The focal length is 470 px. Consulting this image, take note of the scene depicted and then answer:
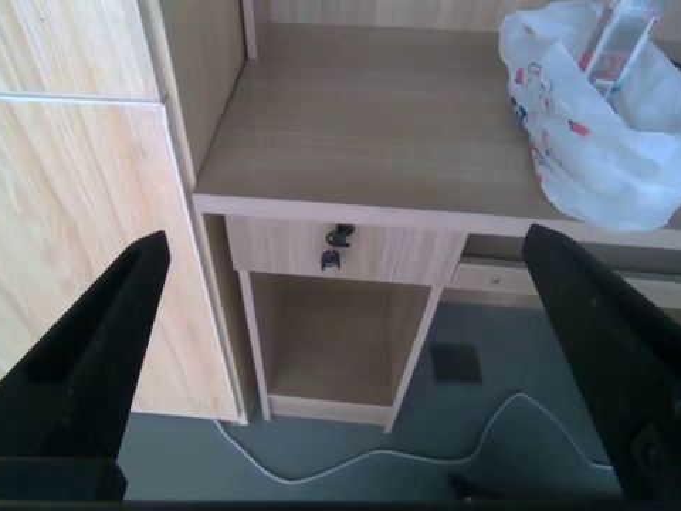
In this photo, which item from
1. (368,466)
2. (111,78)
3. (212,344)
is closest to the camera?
(111,78)

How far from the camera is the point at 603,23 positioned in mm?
549

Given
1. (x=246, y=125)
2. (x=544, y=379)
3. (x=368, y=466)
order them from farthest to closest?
1. (x=544, y=379)
2. (x=368, y=466)
3. (x=246, y=125)

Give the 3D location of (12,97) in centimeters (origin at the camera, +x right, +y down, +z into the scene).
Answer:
(-31.7, -15.3, 42.2)

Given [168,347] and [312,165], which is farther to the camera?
[168,347]

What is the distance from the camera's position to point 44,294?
0.676 metres

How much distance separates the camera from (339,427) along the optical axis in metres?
1.039

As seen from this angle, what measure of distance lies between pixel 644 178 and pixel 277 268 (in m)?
0.403

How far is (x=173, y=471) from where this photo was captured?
96.0 centimetres

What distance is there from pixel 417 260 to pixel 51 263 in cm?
49.7

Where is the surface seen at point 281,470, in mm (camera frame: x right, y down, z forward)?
(-126, 463, 976)

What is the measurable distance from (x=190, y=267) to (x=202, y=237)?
0.187 ft

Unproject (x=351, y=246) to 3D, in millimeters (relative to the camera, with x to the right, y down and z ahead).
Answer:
(12, -10, 543)

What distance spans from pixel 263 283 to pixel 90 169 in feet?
1.161

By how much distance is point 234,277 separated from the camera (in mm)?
700

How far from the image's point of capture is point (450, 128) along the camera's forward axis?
0.611 meters

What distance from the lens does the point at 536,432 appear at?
105.6 cm

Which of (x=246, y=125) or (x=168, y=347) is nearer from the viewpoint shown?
(x=246, y=125)

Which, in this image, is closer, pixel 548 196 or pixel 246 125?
pixel 548 196

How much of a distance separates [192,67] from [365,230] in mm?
255

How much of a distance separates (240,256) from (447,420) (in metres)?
0.705

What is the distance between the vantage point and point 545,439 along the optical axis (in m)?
1.049

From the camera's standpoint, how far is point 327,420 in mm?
1046
